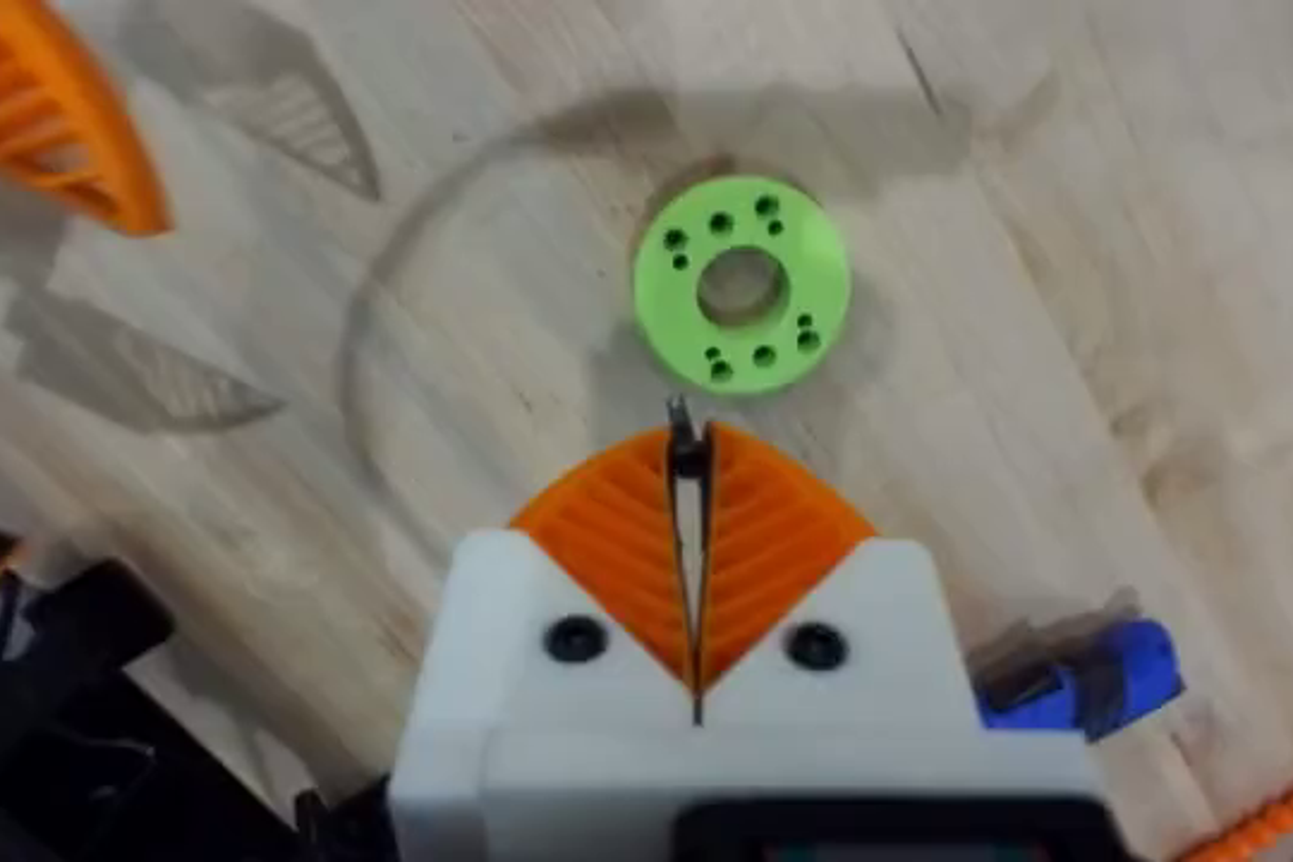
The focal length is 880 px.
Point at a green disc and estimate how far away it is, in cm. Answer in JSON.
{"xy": [741, 214], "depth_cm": 34.3}
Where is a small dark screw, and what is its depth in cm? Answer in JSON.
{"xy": [575, 635], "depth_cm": 14.6}
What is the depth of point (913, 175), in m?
0.361
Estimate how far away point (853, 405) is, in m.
0.393
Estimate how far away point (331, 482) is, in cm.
39.1
